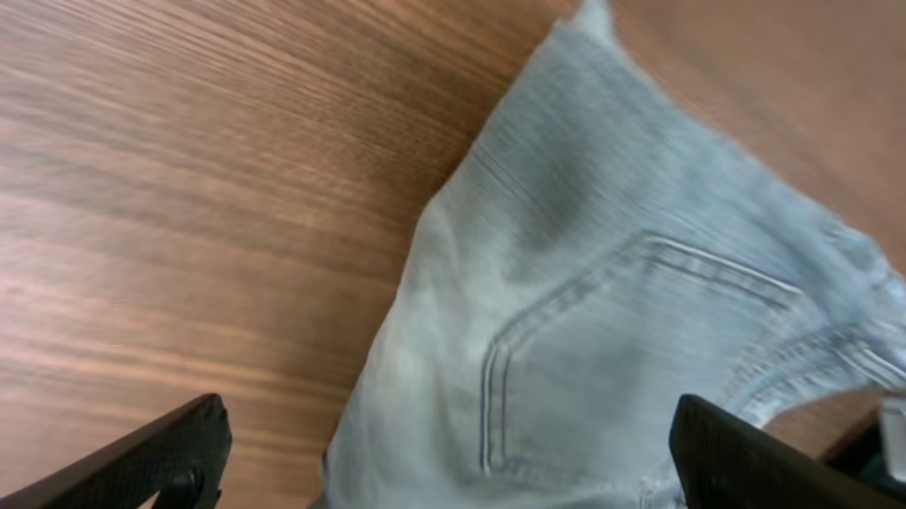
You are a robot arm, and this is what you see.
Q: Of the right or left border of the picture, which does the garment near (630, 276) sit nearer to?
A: right
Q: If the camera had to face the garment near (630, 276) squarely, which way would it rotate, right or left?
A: right
